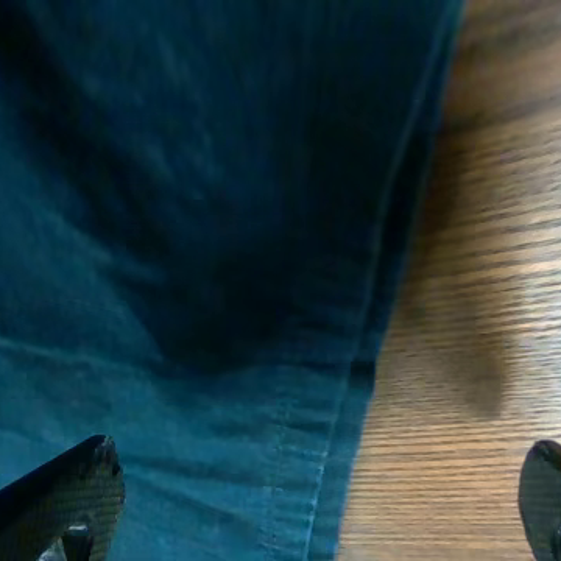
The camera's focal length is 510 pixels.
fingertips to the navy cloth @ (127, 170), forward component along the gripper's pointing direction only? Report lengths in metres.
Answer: approximately 0.025 metres
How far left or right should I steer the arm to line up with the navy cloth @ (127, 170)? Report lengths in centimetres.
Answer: left 3.8 centimetres
